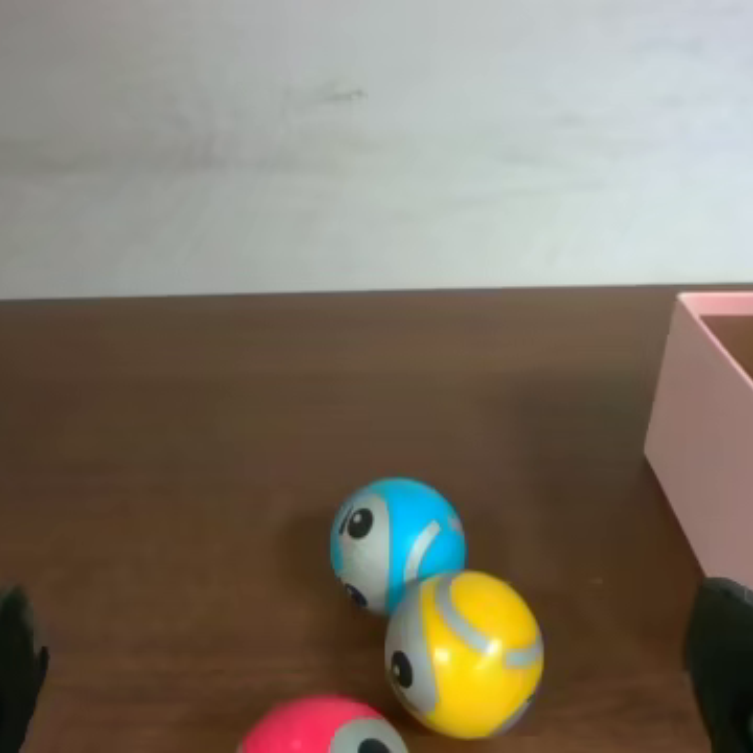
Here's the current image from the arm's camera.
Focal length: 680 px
Q1. Suppose the red ball at <318, 722> gets packed so it sits right over the yellow ball at <463, 630>. In the photo, does the red ball at <318, 722> move right or left?
A1. right

Q2. If the yellow ball at <463, 630> and the red ball at <318, 722> were both pushed rightward across the camera's view, which of the yellow ball at <463, 630> or the red ball at <318, 722> would be in the lead?
A2. the yellow ball

